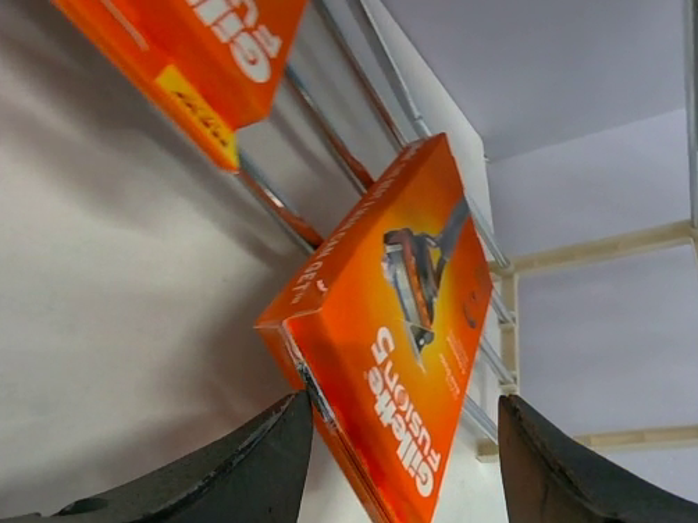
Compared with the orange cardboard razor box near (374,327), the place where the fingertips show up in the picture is lower.
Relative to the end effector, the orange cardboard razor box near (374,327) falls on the left.
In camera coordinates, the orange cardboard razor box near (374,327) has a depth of 18.8 centimetres.
